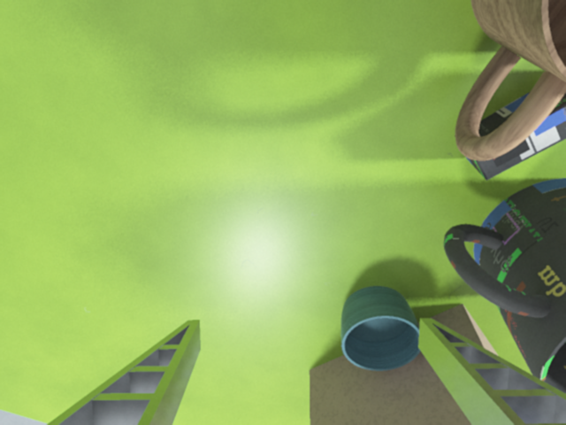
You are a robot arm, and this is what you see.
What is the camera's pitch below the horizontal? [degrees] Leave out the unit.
59
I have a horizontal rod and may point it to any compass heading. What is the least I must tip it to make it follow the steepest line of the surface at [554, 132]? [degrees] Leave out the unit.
0
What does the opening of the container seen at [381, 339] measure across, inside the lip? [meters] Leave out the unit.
0.05
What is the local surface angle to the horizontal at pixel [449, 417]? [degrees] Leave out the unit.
90
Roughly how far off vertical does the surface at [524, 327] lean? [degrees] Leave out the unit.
2
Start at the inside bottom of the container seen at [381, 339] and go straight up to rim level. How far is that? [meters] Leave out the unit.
0.02
